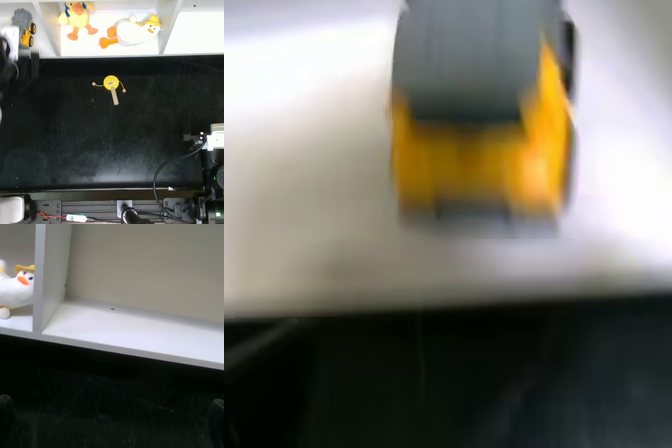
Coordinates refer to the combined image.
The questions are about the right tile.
- Could you estimate how far pixel <513, 111> is from the camera (centimeters)?
- 10.0 cm from the camera.
- Pixel <301, 208> — depth (centimeters)?
- About 17.0 cm.
- is pixel <669, 112> more distant from the lens than pixel <265, 136>
True or false?
- false
- Tell me the distance from the viewpoint to pixel <511, 276>. Use centimeters.
- 14.5 cm or so.
